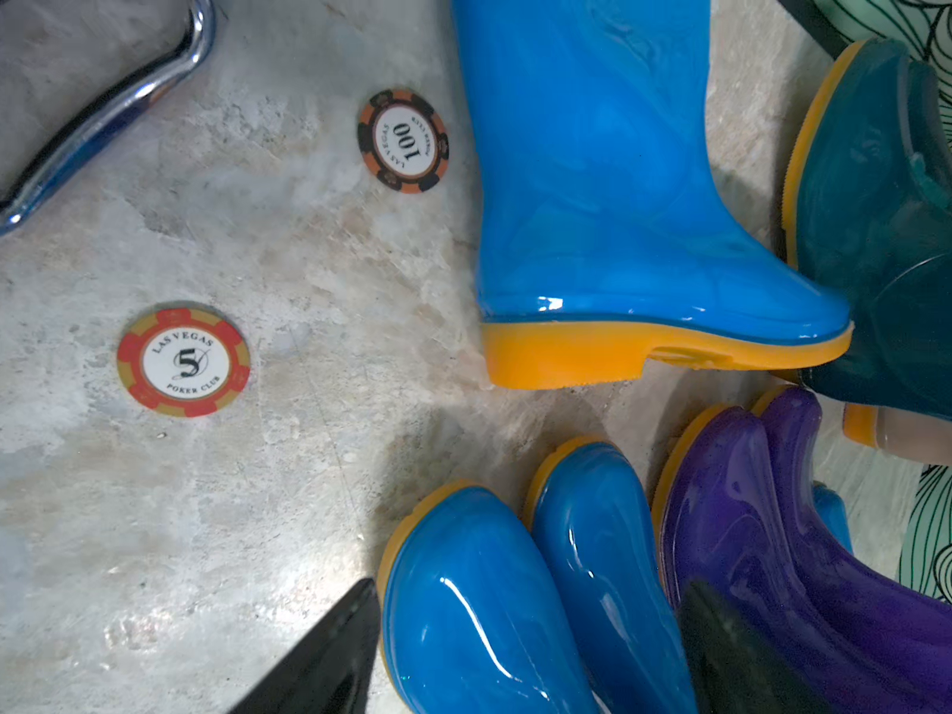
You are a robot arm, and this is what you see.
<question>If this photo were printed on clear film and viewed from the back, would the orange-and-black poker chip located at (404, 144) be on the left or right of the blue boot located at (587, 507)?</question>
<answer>Right</answer>
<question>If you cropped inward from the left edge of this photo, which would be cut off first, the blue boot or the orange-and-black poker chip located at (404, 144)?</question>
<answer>The orange-and-black poker chip</answer>
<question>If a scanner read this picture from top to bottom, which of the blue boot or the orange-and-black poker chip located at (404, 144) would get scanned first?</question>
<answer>The orange-and-black poker chip</answer>
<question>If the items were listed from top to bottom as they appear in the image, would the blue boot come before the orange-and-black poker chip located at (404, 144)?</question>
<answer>No</answer>
